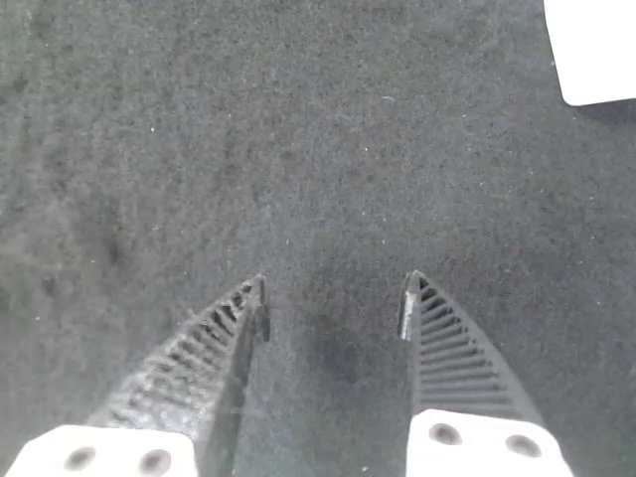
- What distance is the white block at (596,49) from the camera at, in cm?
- 15.2 cm from the camera.
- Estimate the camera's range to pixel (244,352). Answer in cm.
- Around 10.7 cm.
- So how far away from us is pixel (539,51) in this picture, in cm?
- It's about 15.3 cm away.
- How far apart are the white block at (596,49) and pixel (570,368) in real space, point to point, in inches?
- Roughly 4.1 in in a straight line.
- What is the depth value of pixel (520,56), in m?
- Close to 0.153 m.
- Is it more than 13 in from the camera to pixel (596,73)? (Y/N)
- N.
